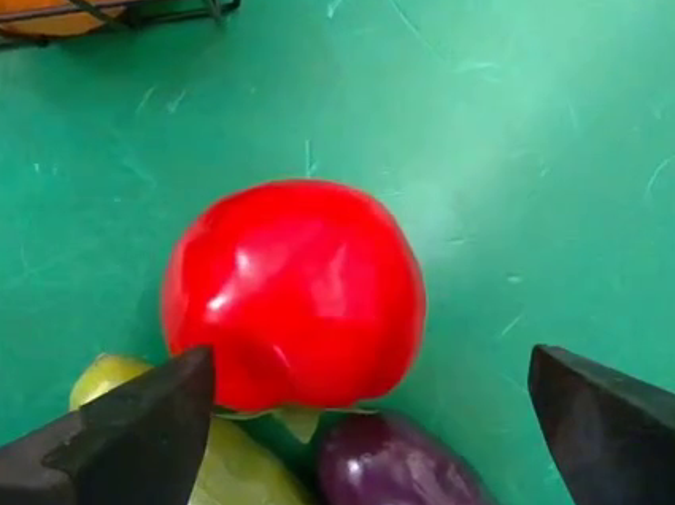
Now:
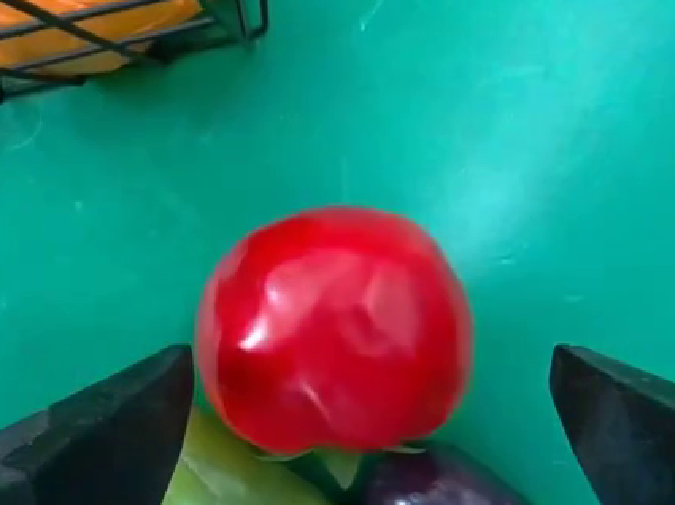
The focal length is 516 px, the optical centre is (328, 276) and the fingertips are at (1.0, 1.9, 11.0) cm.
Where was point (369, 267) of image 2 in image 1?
[335, 235]
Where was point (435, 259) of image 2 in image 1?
[396, 234]
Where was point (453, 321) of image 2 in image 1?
[410, 290]
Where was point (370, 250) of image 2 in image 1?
[335, 222]
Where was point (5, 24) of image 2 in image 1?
out of view
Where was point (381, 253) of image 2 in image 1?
[346, 226]
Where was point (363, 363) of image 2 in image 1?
[325, 328]
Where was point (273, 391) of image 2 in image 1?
[240, 350]
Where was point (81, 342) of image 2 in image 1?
[37, 307]
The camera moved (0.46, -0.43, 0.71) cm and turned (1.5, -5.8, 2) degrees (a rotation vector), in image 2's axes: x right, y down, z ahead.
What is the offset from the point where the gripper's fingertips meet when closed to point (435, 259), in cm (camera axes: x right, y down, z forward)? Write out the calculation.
Same point in image 1: (396, 234)
Lens distortion: small
Corrected for the turn = (396, 234) rotated by (-1.5, 5.8, -2) degrees = (449, 244)
Shift in y = 244 − 259 = -15 px
Pixels from centre = 244 − 276 = -32 px
Depth = (focal length × move down − pixels from centre × move ahead) ÷ shift = (516 × (-0.43) − (-32) × 0.71) ÷ (-15) = (-221.88 − (-22.72)) ÷ (-15) = -199.16 ÷ (-15) = 13.3 cm
Right of the camera = (x − centre x) × depth ÷ focal length = (435 − 328) × 13.3 ÷ 516 = 2.8 cm
Down from the camera = (y − centre y) × depth ÷ focal length = (259 − 276) × 13.3 ÷ 516 = -0.4 cm
Offset = (right, down, depth) − fingertips = (2.8, -0.4, 13.3) − (1.0, 1.9, 11.0) = (1.8, -2.3, 2.3) cm
If I closed now, would that point be between the fingertips? no
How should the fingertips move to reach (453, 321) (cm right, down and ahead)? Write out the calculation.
Same point in image 1: (410, 290)
Lens distortion: small
Corrected for the turn = (410, 290) rotated by (-1.5, 5.8, -2) degrees = (465, 300)
Shift in y = 300 − 321 = -21 px
Pixels from centre = 300 − 276 = 24 px
Depth = (focal length × move down − pixels from centre × move ahead) ÷ shift = (516 × (-0.43) − 24 × 0.71) ÷ (-21) = (-221.88 − 17.04) ÷ (-21) = -238.92 ÷ (-21) = 11.4 cm
Right of the camera = (x − centre x) × depth ÷ focal length = (453 − 328) × 11.4 ÷ 516 = 2.8 cm
Down from the camera = (y − centre y) × depth ÷ focal length = (321 − 276) × 11.4 ÷ 516 = 1.0 cm
Offset = (right, down, depth) − fingertips = (2.8, 1.0, 11.4) − (1.0, 1.9, 11.0) = (1.8, -0.9, 0.4) cm
If I closed now, would that point be between the fingertips? maybe
